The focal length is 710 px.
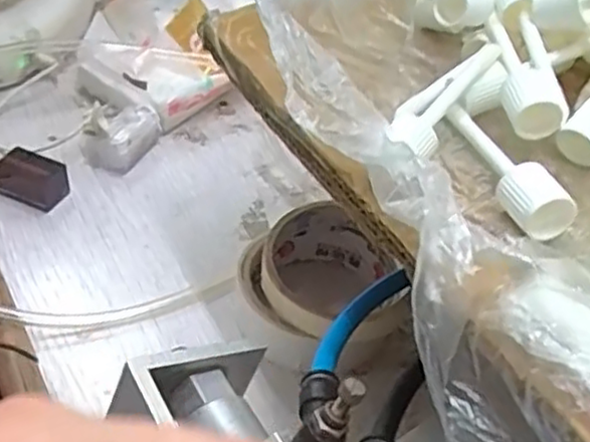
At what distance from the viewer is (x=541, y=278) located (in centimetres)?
20.5

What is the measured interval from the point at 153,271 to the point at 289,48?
0.214m

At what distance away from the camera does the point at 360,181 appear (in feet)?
0.831

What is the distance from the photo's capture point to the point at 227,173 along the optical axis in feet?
1.582

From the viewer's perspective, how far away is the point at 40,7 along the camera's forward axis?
1.839 feet

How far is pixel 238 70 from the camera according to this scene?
12.41 inches

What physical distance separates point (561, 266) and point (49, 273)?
0.298m

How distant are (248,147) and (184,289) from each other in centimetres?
14.2

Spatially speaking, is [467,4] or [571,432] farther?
[467,4]

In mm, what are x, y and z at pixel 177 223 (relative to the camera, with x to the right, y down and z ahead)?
(-73, 2, 443)

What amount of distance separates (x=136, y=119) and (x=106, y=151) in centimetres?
3.0

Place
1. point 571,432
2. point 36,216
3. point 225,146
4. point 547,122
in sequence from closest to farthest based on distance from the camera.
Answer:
1. point 571,432
2. point 547,122
3. point 36,216
4. point 225,146

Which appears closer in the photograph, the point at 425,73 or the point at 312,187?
the point at 425,73

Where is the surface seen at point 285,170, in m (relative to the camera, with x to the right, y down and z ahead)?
(-0.006, -0.035, 0.491)

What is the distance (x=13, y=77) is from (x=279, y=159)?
0.209m

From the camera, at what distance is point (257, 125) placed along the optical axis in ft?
1.728

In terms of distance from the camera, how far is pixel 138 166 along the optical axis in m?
0.477

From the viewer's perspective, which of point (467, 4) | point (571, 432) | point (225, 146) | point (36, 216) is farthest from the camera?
point (225, 146)

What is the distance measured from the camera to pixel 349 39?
29.4cm

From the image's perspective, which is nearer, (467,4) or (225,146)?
(467,4)

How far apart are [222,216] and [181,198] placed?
0.100ft

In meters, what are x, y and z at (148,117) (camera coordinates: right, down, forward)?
(-0.098, -0.070, 0.477)

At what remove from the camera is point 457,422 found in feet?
0.683
